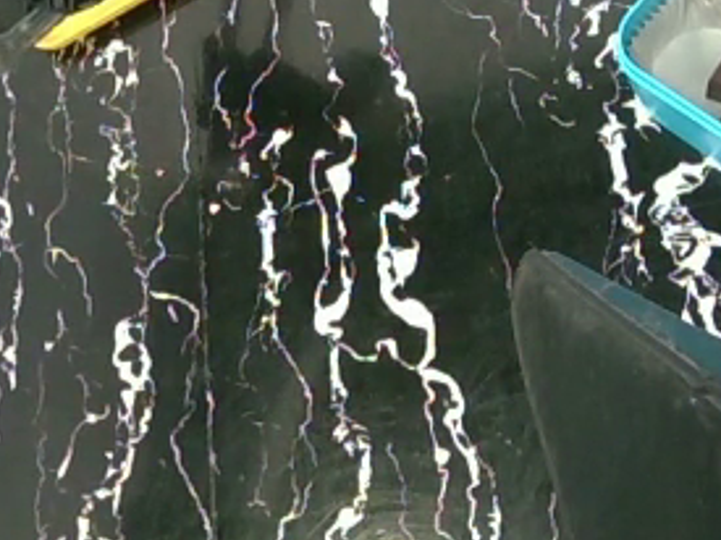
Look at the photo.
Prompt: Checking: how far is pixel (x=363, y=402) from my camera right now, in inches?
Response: That's 20.9 in.

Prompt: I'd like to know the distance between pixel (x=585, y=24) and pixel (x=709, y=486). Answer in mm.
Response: Close to 465 mm.

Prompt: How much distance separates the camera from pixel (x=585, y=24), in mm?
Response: It's 529 mm away.

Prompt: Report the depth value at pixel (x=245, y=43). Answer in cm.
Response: It's 61.5 cm away.

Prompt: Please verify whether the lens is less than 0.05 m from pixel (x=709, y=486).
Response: no

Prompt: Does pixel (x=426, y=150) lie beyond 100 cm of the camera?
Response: no

